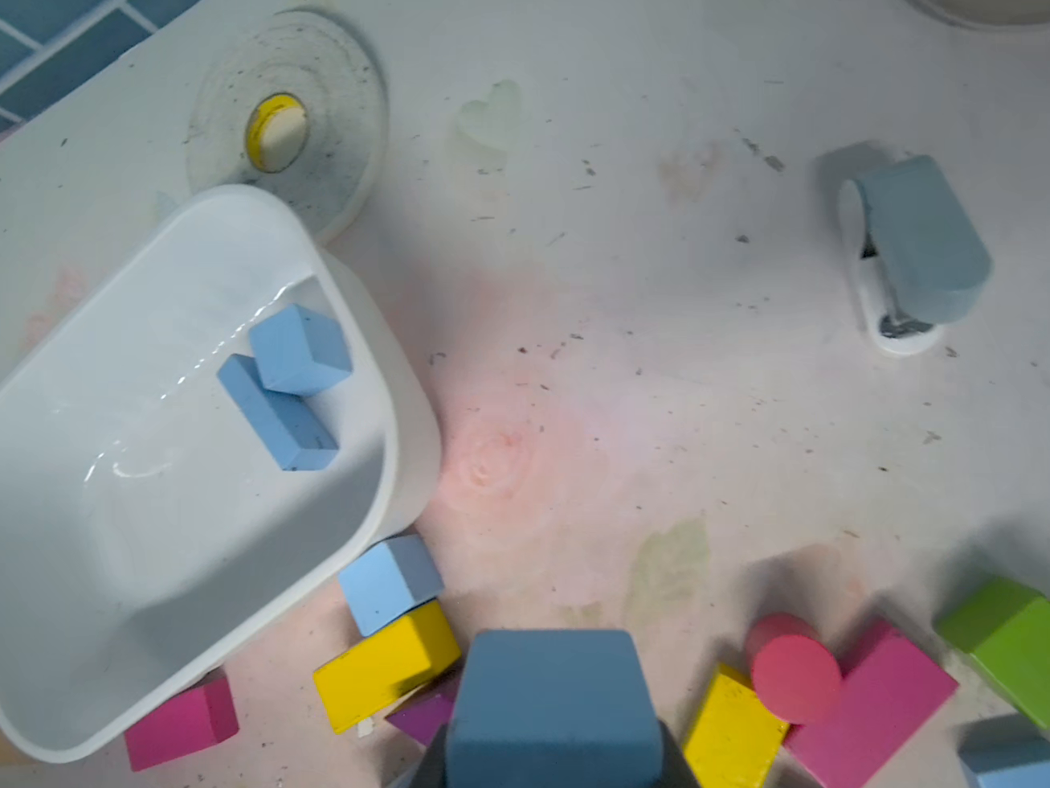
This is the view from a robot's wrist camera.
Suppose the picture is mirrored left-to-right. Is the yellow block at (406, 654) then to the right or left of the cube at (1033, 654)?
right
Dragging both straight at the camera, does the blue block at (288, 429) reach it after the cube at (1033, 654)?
yes
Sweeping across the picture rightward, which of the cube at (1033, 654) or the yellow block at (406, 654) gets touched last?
the cube
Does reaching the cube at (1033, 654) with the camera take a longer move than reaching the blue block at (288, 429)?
no
